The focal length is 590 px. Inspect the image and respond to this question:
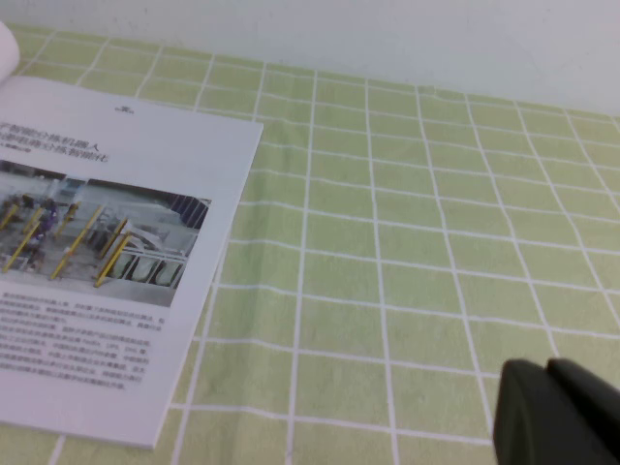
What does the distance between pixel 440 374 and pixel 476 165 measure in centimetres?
22.0

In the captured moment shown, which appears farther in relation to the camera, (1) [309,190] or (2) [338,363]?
(1) [309,190]

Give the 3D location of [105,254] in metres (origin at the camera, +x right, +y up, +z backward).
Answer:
(-0.113, -0.005, -0.328)

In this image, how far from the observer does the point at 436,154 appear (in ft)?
1.54

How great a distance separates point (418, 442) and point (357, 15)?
387 millimetres

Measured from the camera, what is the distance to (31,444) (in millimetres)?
242

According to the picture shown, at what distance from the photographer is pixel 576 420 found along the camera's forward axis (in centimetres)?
9.0

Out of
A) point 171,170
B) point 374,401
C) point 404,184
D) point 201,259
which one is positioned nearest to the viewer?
point 374,401

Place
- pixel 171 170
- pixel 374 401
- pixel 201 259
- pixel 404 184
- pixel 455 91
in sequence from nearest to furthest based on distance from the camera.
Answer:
pixel 374 401 → pixel 201 259 → pixel 171 170 → pixel 404 184 → pixel 455 91

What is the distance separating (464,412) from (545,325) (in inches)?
3.47

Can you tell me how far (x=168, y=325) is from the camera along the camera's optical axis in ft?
0.97

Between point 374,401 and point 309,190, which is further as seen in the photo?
point 309,190

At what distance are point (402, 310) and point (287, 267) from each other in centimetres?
7.1

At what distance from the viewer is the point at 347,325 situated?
316 mm

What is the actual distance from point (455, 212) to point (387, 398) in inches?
6.81

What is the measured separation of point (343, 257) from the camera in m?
0.36

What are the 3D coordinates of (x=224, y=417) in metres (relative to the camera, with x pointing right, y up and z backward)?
(-0.038, -0.077, -0.264)

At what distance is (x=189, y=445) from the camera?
25.1 cm

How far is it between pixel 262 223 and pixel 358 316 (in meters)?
0.09

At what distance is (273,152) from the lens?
17.22 inches

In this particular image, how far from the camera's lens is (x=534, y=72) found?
0.55 meters

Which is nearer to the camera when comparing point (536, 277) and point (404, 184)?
point (536, 277)

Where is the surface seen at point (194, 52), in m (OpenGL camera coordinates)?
(-0.104, 0.176, -0.540)
